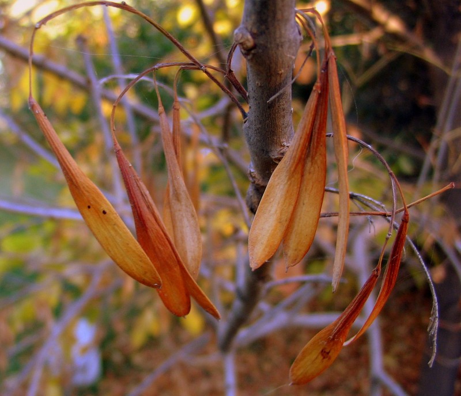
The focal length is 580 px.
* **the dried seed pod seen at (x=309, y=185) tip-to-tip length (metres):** 0.036
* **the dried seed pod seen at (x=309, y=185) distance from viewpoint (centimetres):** 10.6
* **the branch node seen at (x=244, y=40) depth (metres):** 0.101
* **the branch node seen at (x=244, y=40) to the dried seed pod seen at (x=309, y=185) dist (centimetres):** 2.8
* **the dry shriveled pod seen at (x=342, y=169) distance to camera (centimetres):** 9.8
